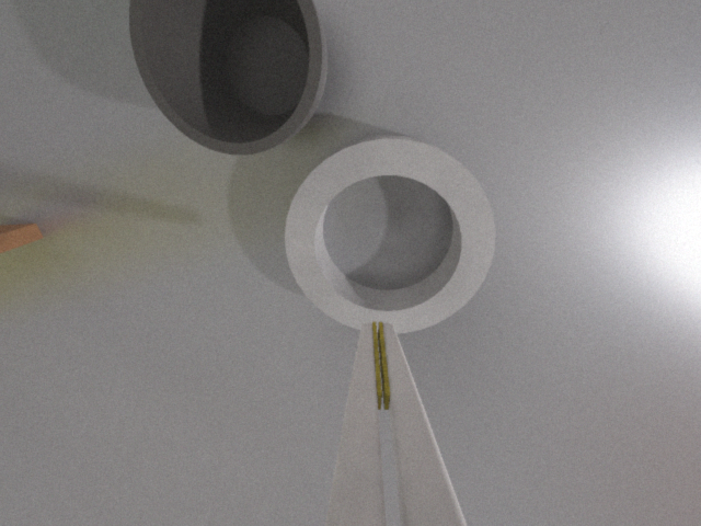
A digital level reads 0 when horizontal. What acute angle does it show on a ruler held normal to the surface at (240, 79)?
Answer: 90°.
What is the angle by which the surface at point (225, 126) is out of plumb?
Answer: 10°.
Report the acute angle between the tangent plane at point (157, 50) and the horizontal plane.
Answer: 87°.
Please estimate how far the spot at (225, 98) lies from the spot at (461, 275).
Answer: 147 millimetres.
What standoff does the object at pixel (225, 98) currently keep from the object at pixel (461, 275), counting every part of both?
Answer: 17 millimetres.
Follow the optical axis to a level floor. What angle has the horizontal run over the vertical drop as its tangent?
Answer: 26°.
